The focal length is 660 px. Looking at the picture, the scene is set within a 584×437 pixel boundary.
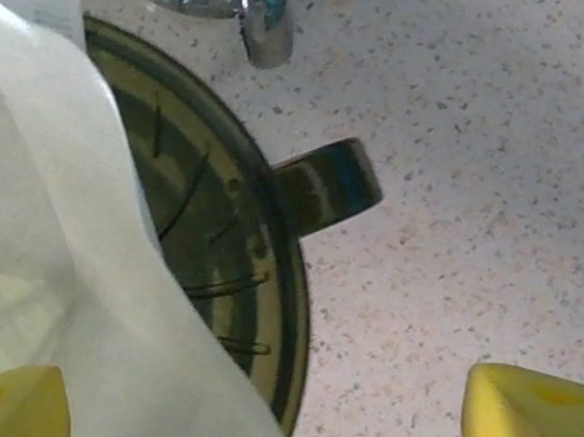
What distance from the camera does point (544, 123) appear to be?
28.9 centimetres

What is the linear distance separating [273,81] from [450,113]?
0.255 feet

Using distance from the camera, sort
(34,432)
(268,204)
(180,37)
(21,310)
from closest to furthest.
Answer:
(34,432) → (268,204) → (21,310) → (180,37)

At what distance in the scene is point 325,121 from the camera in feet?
0.93

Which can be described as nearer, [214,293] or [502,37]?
[214,293]

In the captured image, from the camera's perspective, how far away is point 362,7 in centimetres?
28.3

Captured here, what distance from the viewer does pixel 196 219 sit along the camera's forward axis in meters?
0.12

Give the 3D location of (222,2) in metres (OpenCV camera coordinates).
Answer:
(-0.027, -0.085, 0.252)

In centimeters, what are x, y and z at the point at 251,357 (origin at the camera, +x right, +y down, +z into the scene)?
(-0.7, 2.4, 11.8)

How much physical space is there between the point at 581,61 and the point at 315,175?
0.22 metres

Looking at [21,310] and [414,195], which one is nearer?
[21,310]

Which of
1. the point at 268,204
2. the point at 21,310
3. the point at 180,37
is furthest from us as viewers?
the point at 180,37

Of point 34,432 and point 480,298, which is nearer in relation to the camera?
point 34,432

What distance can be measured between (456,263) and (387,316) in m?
0.04

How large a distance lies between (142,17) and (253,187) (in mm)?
194

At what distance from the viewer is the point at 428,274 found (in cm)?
28.6

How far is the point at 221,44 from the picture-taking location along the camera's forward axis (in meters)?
0.28

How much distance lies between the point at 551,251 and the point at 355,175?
0.20 m

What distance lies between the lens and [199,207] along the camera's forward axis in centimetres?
12.2

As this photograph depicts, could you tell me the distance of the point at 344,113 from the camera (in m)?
0.28

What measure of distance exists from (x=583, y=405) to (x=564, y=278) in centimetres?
22.6

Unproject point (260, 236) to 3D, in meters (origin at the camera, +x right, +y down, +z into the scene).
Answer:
(-0.006, 0.003, 0.113)

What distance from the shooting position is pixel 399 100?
0.28 m
